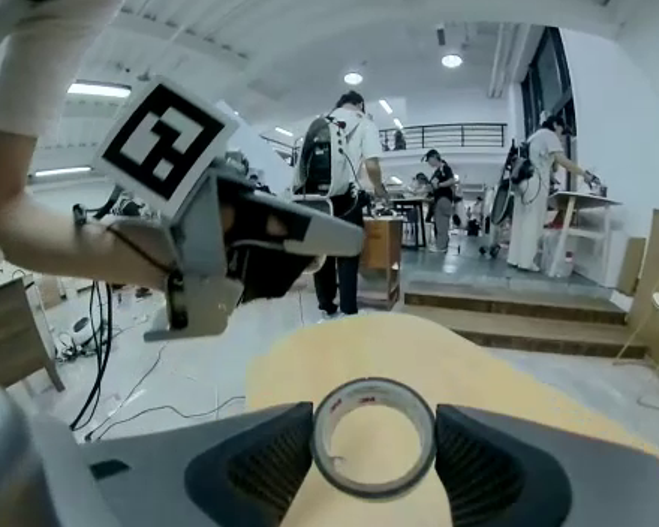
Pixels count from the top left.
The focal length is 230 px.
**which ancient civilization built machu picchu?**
the inca

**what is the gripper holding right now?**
a roll of tape

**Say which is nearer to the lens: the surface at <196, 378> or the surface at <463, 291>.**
the surface at <196, 378>

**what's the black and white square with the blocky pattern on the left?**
a fiducial marker tag

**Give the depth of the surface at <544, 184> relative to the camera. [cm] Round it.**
approximately 143 cm

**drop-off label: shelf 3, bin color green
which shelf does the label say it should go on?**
the label says it should go on shelf 3.

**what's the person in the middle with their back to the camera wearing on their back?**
there's a backpack on that person's back.

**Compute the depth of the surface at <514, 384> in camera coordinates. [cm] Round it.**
approximately 29 cm

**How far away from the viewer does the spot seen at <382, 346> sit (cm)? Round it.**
approximately 49 cm

